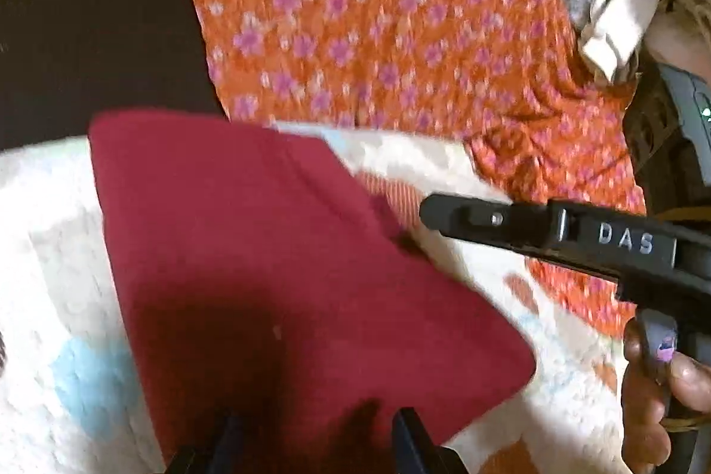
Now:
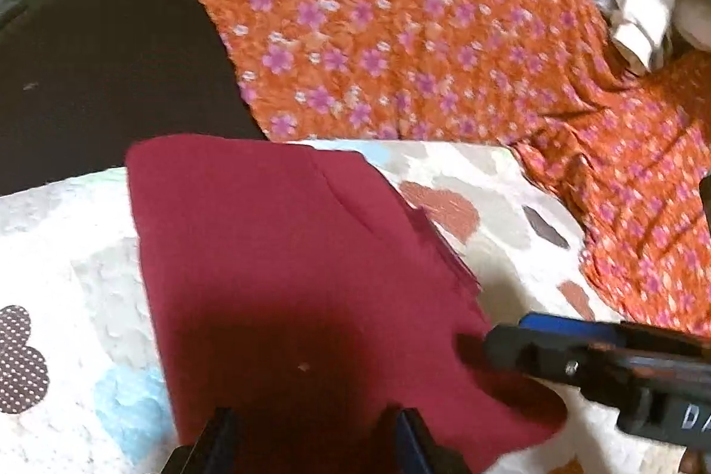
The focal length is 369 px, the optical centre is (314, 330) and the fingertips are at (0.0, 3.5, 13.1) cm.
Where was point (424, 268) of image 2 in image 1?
[388, 251]
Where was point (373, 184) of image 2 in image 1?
[336, 169]
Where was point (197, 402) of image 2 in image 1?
[163, 378]
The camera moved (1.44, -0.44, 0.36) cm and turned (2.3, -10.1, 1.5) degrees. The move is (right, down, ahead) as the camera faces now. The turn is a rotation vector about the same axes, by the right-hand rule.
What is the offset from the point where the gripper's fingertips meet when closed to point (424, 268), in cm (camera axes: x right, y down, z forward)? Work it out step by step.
Same point in image 1: (388, 251)
Lens distortion: too large to triangulate
Depth by eye ~ 19.2 cm
Right of the camera ~ 5.9 cm
Down from the camera ~ -3.4 cm
Offset = (right, down, depth) - fingertips = (5.9, -3.4, 19.2) - (0.0, 3.5, 13.1) = (5.9, -6.9, 6.1) cm
Between the fingers? no
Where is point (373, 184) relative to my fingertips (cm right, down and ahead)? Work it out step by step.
Same point in image 1: (336, 169)
Lens distortion: too large to triangulate
Depth by eye ~ 22.6 cm
Right of the camera ~ 3.8 cm
Down from the camera ~ -9.6 cm
Offset = (right, down, depth) - fingertips = (3.8, -9.6, 22.6) - (0.0, 3.5, 13.1) = (3.8, -13.1, 9.5) cm
Between the fingers? no
